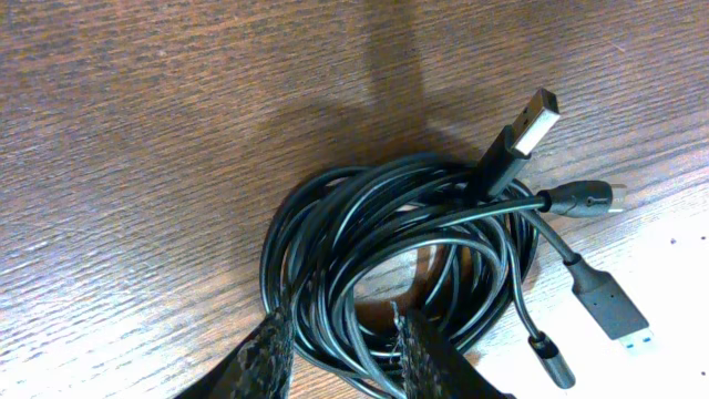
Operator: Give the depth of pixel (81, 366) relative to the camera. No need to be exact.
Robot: Maybe 11 centimeters.
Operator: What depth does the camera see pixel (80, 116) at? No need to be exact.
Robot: That's 9 centimeters.
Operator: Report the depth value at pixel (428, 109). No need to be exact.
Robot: The camera is 12 centimeters from pixel (428, 109).
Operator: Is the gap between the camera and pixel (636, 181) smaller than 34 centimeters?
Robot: yes
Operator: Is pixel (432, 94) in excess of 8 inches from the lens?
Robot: no
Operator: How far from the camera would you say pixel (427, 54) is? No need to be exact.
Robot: 11 centimeters.
